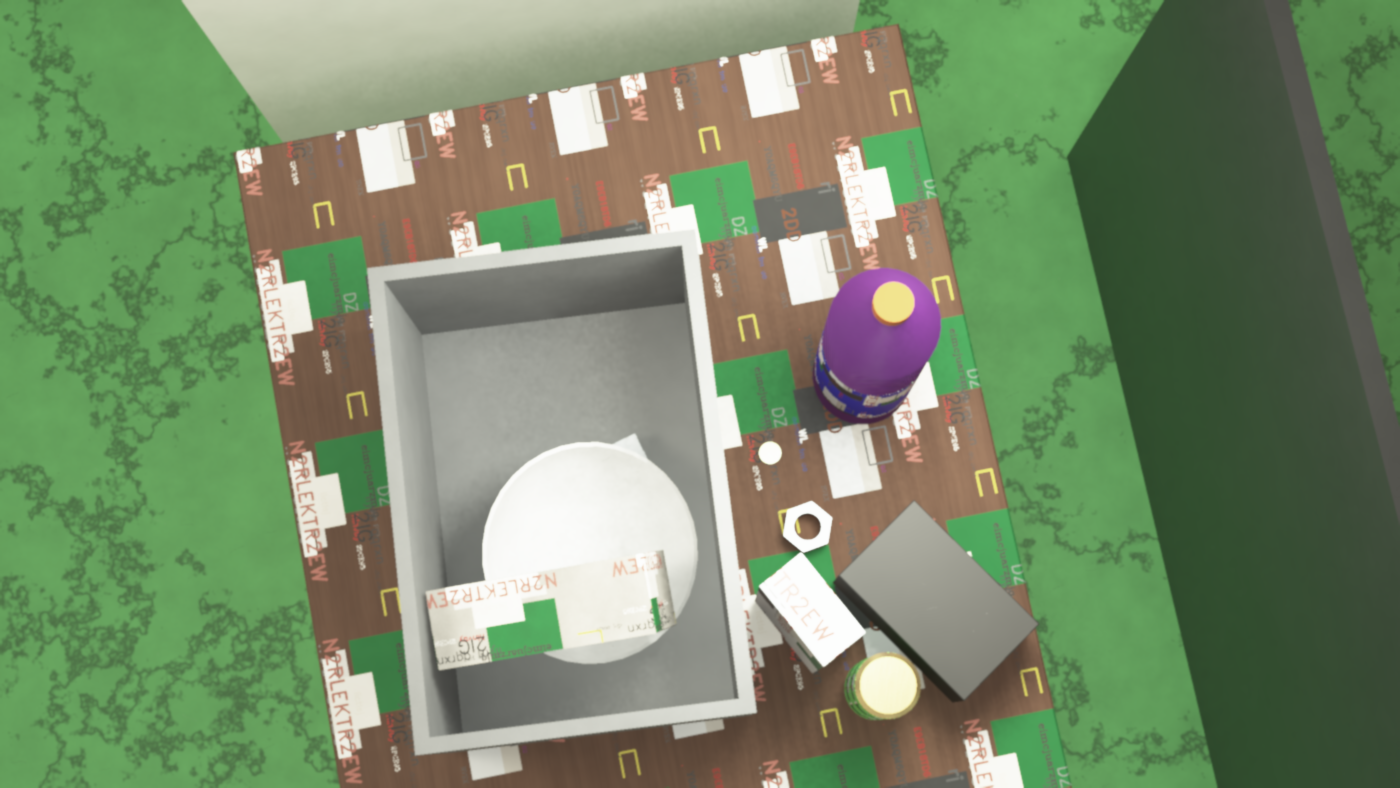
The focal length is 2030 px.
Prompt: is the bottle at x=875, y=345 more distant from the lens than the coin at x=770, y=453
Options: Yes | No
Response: No

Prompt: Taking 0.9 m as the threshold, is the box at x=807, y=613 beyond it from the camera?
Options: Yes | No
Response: Yes

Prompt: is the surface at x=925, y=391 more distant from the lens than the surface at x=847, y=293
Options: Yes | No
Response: Yes

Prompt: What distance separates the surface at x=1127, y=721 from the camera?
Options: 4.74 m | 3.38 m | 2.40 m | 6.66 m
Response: 2.40 m

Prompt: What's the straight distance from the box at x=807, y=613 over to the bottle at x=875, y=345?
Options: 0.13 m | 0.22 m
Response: 0.22 m

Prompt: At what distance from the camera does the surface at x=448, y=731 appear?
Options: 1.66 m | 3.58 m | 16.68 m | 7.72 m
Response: 1.66 m

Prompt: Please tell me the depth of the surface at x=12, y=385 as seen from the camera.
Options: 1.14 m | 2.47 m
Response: 2.47 m

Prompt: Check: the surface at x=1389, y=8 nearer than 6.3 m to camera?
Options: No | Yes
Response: Yes

